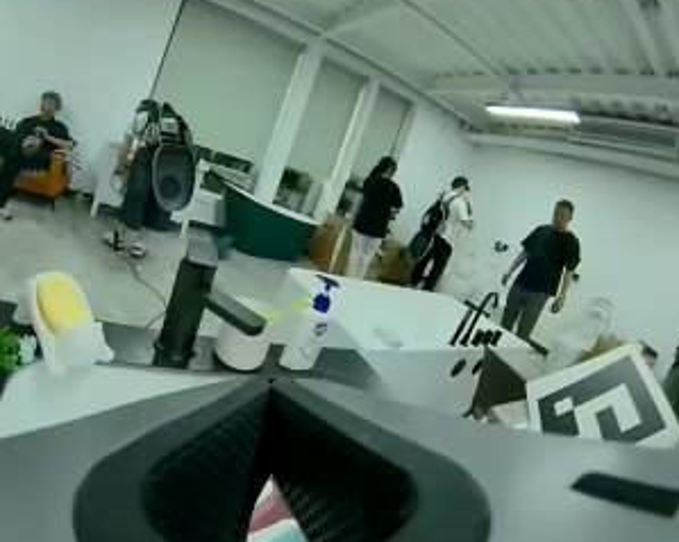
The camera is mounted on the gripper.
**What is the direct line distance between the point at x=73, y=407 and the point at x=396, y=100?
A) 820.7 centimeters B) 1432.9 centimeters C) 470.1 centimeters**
C

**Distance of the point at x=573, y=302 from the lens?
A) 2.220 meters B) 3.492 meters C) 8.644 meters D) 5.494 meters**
B

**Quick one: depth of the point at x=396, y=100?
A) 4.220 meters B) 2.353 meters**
A

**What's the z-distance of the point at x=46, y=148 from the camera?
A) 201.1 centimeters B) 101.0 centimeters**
A

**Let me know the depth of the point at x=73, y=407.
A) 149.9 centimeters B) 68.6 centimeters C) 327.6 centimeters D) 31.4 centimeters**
D

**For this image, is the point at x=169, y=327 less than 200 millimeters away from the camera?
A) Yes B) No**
B

